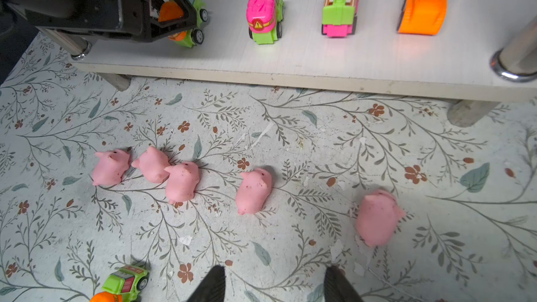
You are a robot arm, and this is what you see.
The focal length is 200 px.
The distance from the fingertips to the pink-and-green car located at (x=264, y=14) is 18.7 centimeters.
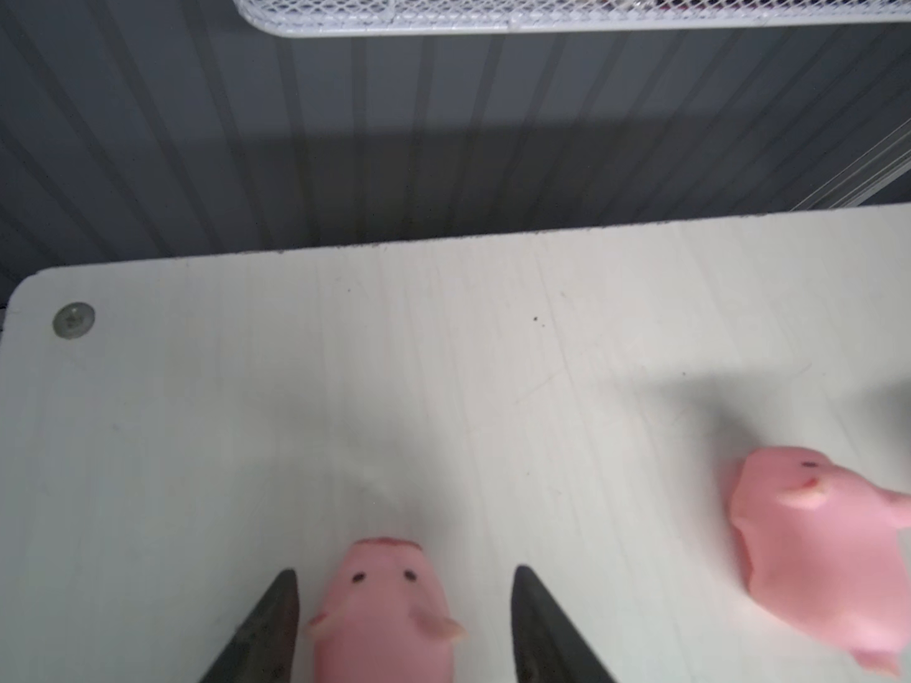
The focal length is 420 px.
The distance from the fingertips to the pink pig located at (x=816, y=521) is 10.4 centimeters.
